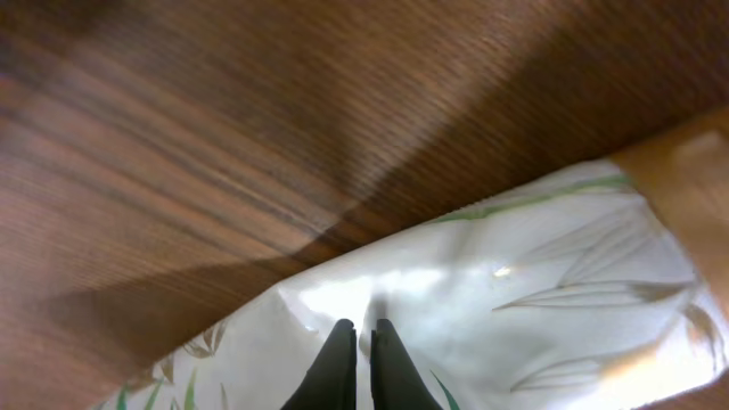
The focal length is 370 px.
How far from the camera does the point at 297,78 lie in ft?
0.279

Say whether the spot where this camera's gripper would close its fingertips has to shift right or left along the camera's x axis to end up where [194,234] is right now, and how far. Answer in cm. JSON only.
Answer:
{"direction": "left", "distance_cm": 4.8}

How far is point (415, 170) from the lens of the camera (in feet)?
0.320

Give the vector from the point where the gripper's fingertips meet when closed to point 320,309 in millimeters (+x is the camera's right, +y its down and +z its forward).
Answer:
(-12, -3, 19)

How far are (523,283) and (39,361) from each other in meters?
0.171

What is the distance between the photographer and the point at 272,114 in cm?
8.9

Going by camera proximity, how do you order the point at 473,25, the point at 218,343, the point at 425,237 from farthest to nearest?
the point at 218,343
the point at 425,237
the point at 473,25

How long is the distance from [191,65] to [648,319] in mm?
140

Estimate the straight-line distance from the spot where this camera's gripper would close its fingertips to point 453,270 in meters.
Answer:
0.034

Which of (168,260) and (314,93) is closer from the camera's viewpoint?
(314,93)

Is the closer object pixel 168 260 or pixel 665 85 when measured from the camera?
pixel 665 85

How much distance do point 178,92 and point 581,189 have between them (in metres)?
0.105

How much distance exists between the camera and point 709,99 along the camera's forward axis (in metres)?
0.089

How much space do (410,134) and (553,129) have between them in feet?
0.118

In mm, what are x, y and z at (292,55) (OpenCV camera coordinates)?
(-15, -33, 83)

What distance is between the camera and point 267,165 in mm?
96

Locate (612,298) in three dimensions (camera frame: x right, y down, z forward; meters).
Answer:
(0.073, 0.028, 0.106)

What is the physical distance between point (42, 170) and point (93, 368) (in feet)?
0.272

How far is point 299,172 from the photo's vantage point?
0.097m

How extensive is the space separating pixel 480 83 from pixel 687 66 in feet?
0.158

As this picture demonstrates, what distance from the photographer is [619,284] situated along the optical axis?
105 millimetres

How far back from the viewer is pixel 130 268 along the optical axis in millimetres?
112

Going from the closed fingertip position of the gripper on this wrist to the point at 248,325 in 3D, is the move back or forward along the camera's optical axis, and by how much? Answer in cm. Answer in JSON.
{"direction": "forward", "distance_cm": 2.7}

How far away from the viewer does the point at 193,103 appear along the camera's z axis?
0.287 ft

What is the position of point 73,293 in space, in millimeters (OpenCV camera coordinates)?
(-92, 29, 118)

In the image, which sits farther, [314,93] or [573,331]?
[573,331]

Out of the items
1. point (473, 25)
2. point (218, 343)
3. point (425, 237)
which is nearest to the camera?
point (473, 25)
